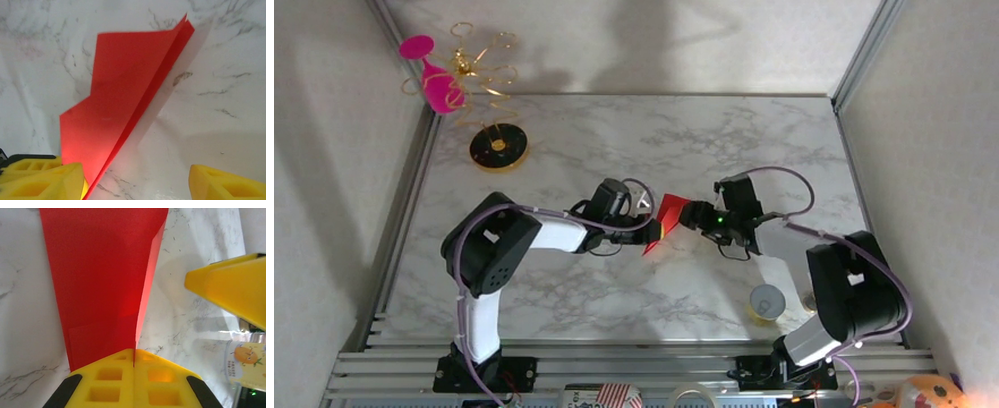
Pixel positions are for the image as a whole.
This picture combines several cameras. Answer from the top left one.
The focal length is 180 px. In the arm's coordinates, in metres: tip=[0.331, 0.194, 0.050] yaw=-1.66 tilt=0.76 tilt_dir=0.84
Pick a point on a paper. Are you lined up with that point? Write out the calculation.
Paper: at (126, 98)
Spot straight below the gripper: (168, 156)
Gap right in the image ≈ -0.025 m
Gap up in the image ≈ 0.039 m
Image right, in the arm's axes = (cos(yaw), sin(yaw)) = (cos(-1.66), sin(-1.66)) = (-0.089, -0.996)
Image up, in the arm's axes = (-sin(yaw), cos(yaw)) = (0.996, -0.089)
Move = gap right × image right + gap up × image up = -0.025 × (-0.089, -0.996) + 0.039 × (0.996, -0.089) = (0.041, 0.021) m
Goal = tip + move = (0.331, 0.194) + (0.041, 0.021) = (0.372, 0.215) m
Length of the move = √(0.041² + 0.021²) = 0.046 m
Lined up (within 0.02 m)? 0.046 ≥ 0.02, so no
